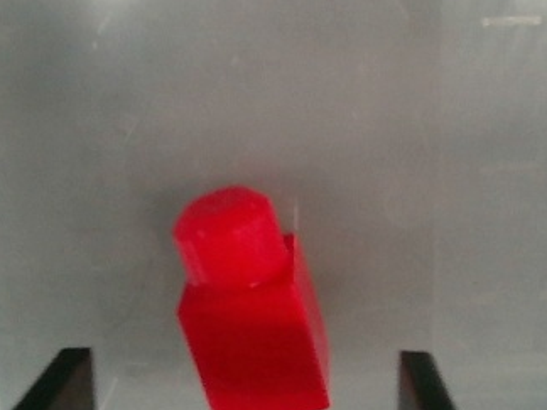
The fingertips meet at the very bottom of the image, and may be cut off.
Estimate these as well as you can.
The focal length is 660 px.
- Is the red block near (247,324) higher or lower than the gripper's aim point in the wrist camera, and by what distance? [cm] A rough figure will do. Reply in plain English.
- On the wrist cam picture, the red block near (247,324) is away from where the fingers aim, vertically, by 2 cm up.
